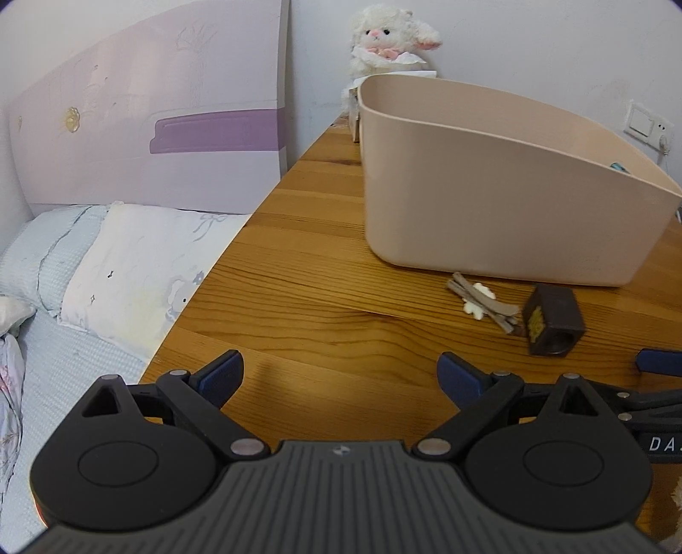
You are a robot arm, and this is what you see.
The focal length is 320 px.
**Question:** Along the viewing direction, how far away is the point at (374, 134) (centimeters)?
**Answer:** 17.1 cm.

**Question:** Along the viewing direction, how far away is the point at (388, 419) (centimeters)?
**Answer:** 16.1 cm.

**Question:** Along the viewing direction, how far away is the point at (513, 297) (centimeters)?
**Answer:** 22.2 cm.

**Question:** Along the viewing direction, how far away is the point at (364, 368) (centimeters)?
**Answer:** 18.4 cm.

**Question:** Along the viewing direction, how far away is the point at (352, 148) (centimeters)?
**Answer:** 42.2 cm.

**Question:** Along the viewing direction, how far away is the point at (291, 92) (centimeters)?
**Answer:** 62.4 cm.

